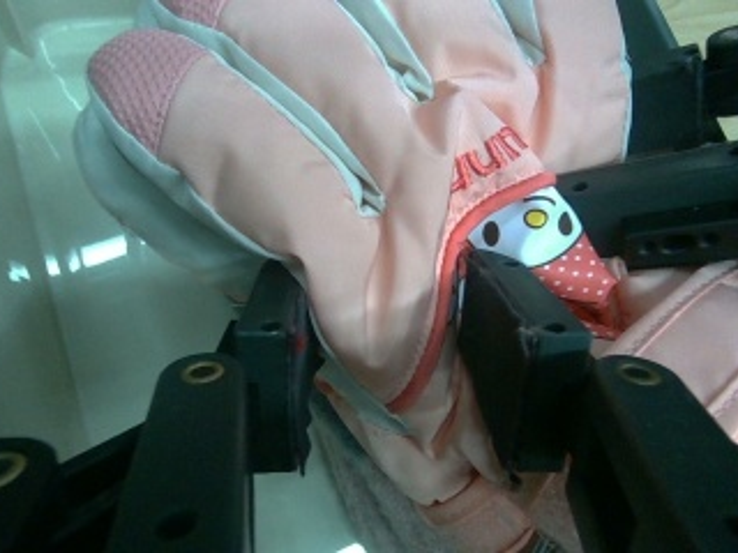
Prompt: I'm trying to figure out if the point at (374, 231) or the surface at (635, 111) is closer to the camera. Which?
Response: The point at (374, 231).

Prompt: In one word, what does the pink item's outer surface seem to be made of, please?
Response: Fabric

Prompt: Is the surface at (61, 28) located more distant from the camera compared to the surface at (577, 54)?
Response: Yep.

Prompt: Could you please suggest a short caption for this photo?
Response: Gripper closing on a pink padded glove

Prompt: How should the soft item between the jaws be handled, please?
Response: Grip gently to avoid snagging the fabric

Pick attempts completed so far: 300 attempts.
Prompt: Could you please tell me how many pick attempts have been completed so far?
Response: So far, 300 pick attempts have been completed.

